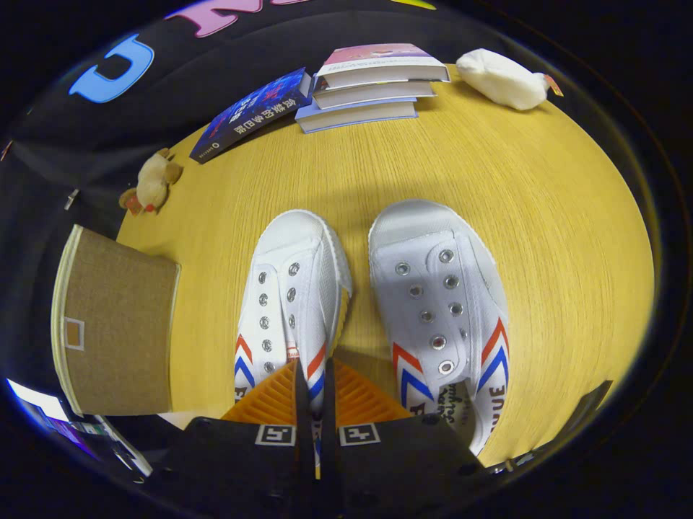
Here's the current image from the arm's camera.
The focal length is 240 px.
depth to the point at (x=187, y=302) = 10.2 inches
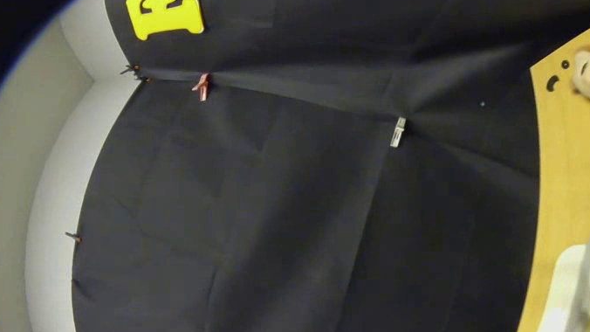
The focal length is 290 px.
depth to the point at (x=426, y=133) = 35.3 inches
